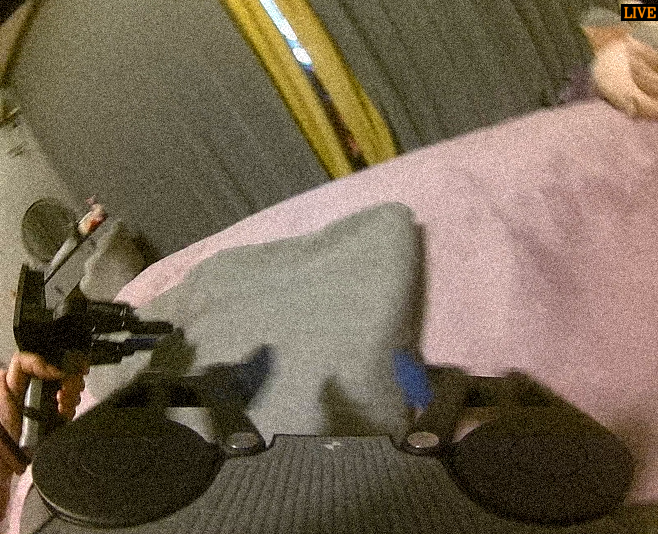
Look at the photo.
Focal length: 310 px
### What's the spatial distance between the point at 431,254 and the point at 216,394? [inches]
9.5 in

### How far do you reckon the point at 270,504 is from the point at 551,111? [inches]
22.9 in

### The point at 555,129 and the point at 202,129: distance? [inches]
52.2 in

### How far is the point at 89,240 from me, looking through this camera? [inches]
55.4 in

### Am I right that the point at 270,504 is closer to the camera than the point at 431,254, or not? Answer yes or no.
yes

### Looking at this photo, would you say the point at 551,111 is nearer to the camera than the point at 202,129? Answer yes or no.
yes

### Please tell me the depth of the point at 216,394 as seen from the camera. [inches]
2.9 in

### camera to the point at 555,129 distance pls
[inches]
11.8 in

